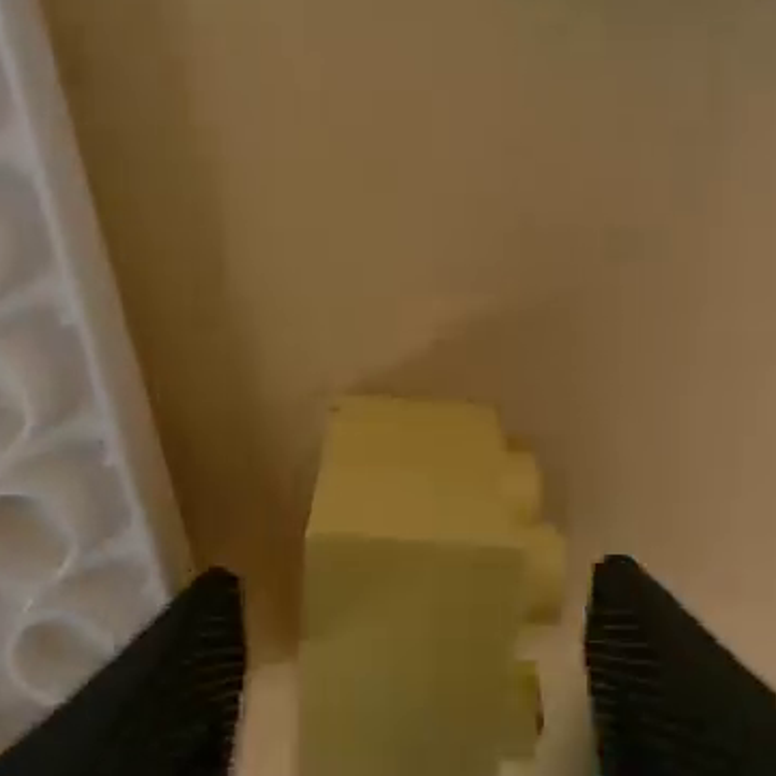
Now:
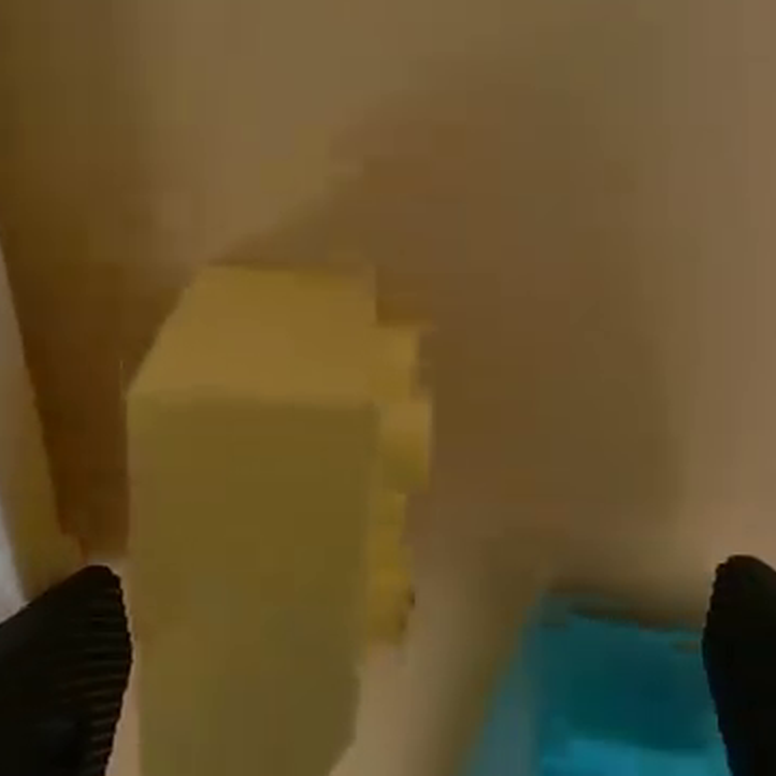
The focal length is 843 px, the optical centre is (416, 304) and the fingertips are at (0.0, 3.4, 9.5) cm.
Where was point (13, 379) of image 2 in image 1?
[172, 501]
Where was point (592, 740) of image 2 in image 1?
out of view
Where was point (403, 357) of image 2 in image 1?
[529, 486]
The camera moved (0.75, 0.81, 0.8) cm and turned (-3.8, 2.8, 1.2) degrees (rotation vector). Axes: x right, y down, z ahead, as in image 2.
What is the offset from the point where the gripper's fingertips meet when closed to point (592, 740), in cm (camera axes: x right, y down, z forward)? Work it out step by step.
In image 1: out of view, so can't triangulate
Depth by eye ≈ 9.6 cm
Right of the camera = (x - centre x) × depth / focal length = (592 - 416) × 9.6 / 843 = 2.0 cm
Down from the camera = (y - centre y) × depth / focal length = (740 - 304) × 9.6 / 843 = 5.0 cm
From the fingertips = (right, down, depth) - fingertips = (2.0, 5.0, 9.6) - (0.0, 3.4, 9.5) = (2.0, 1.6, 0.1) cm
Would the fingertips close on that exact spot? maybe
